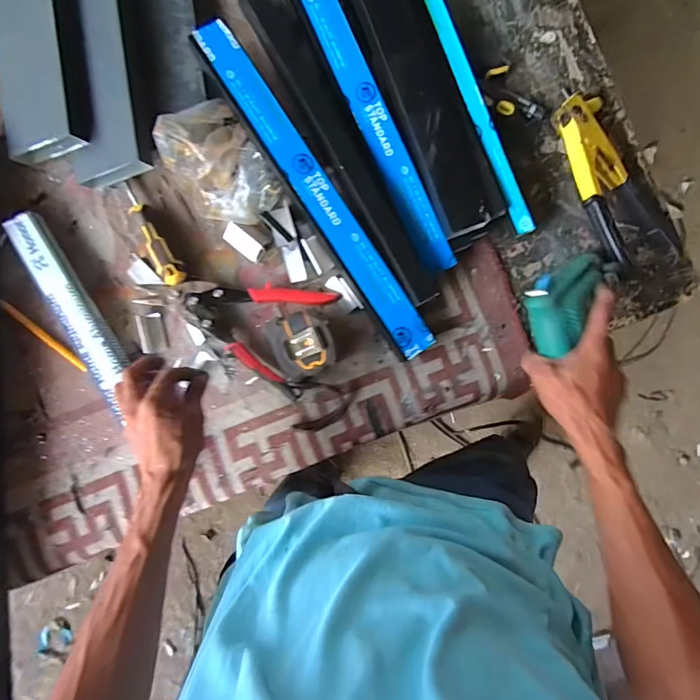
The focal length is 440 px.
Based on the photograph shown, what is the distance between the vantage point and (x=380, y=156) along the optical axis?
53.5cm

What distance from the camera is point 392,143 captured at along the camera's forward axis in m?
0.537

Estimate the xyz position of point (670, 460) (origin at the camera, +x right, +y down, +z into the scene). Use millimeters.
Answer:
(951, 329, 1318)

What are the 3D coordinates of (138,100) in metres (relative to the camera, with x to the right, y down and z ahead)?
(-0.247, -0.290, 0.513)

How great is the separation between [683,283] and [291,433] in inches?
21.25

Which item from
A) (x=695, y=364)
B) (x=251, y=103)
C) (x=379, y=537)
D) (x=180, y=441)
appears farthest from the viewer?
(x=695, y=364)

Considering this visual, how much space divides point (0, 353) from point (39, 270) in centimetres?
11.1

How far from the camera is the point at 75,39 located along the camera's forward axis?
51.6 cm

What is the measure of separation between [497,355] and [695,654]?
327 mm

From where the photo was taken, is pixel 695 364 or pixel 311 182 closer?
pixel 311 182

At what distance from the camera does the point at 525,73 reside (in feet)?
1.907

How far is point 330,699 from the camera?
23.8cm

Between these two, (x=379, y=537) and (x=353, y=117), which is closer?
(x=379, y=537)

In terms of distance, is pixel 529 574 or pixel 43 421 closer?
pixel 529 574

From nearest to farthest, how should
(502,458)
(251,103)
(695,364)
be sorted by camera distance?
(251,103), (502,458), (695,364)

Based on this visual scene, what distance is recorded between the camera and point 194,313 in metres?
0.545

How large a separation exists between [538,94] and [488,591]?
0.592 m

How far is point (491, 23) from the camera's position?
0.581m

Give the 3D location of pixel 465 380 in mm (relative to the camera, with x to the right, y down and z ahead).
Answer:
(146, 39, 560)

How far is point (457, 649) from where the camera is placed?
0.262 m

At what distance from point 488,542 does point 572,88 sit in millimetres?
578

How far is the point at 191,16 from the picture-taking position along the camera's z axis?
539 mm

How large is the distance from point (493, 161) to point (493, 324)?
19.9cm
